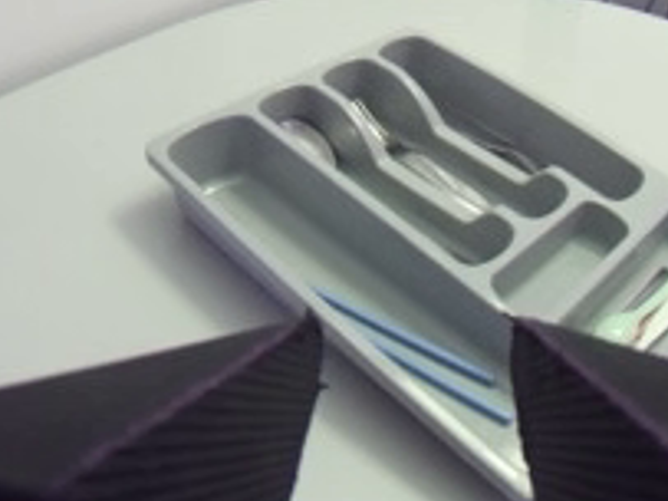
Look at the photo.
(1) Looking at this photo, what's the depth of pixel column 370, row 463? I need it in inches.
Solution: 16.2
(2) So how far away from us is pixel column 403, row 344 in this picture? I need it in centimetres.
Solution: 47.0
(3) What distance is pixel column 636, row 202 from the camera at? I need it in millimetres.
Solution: 506
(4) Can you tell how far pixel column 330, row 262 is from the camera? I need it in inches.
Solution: 20.5
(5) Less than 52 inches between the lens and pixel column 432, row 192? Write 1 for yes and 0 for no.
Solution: 1
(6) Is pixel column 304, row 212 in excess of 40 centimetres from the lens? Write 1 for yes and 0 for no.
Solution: 1
